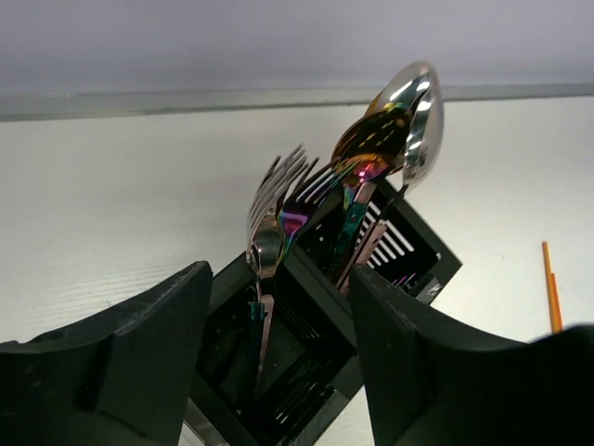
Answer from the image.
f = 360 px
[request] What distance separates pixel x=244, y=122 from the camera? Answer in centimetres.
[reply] Roughly 39.1 centimetres from the viewpoint.
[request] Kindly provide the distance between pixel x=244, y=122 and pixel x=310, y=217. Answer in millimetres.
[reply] 223 millimetres
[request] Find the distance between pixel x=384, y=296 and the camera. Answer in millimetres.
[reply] It's roughly 104 millimetres from the lens.
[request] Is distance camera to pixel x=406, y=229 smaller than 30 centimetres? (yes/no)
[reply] yes
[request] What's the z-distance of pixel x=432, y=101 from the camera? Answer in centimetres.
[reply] The camera is 21.0 centimetres from pixel x=432, y=101.
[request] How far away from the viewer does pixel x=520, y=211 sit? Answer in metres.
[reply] Maybe 0.452 metres.
